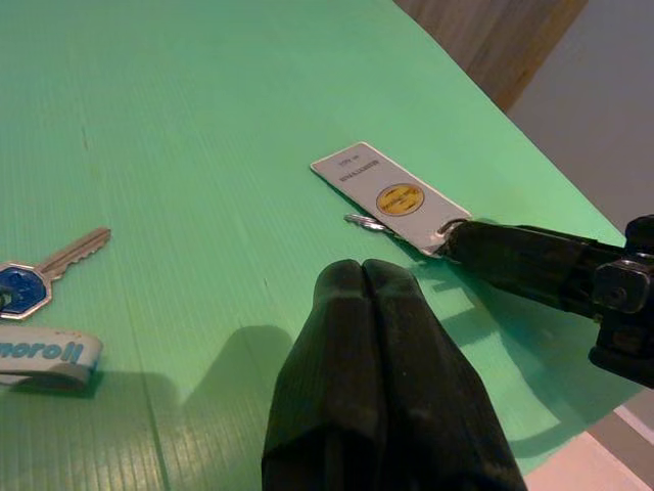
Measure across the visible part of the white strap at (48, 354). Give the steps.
Real size: about 1.8 cm
Edges: (46, 386), (51, 329)
Apparent size = sqrt((51 - 46)^2 + (386 - 329)^2) = 57 px
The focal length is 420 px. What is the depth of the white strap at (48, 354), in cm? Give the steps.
Distance from the camera = focal length * real size / apparent size = 420 * 1.8 / 57 = 13.3 cm
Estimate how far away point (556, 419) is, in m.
0.174
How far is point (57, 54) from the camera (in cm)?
22.4
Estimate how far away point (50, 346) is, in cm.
12.7
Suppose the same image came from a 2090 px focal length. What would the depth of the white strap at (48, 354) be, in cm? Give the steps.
Distance from the camera = focal length * real size / apparent size = 2090 * 1.8 / 57 = 66.0 cm
